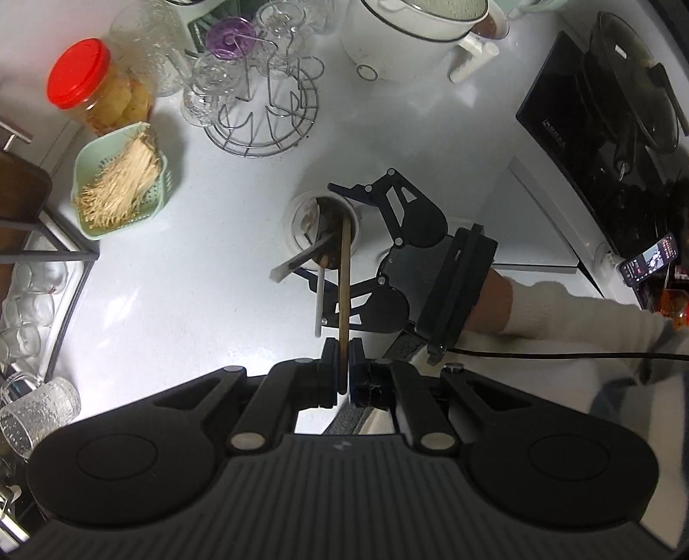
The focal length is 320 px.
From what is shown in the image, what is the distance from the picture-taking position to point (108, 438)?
49 mm

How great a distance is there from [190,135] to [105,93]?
14.9 centimetres

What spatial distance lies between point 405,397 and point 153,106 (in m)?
0.506

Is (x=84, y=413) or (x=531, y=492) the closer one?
(x=531, y=492)

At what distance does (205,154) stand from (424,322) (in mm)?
360

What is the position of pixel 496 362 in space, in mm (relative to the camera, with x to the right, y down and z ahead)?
(166, 98, 313)

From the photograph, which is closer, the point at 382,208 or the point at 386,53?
the point at 382,208

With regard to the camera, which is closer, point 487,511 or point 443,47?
point 487,511

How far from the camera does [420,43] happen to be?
0.325 metres

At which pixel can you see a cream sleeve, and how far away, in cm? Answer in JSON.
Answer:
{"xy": [572, 314], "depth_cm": 29.7}

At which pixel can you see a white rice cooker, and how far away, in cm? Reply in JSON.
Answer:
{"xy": [413, 38], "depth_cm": 31.8}

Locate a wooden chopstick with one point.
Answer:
(343, 280)

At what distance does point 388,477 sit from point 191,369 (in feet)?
1.413

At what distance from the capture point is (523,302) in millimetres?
301

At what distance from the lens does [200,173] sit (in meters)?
0.397

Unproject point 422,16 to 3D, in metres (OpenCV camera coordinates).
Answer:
(0.089, -0.289, 0.273)

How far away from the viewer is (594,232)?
55.0 centimetres

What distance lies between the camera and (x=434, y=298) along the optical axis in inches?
9.15

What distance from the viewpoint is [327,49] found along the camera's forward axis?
0.421 metres

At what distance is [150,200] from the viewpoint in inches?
13.86
